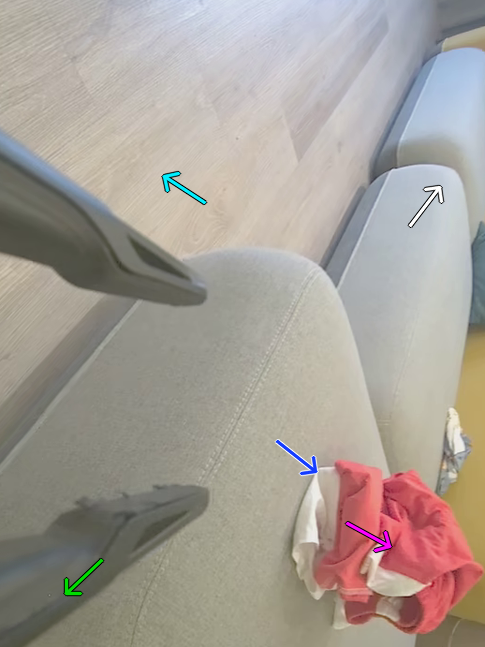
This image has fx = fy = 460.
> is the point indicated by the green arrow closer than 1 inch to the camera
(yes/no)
No
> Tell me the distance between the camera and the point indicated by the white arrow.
58.7 inches
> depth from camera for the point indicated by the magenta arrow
16.8 inches
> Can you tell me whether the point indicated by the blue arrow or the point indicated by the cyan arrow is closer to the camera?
The point indicated by the blue arrow
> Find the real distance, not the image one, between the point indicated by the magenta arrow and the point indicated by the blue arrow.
4.1 inches
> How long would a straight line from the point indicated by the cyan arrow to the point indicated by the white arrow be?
38.9 inches
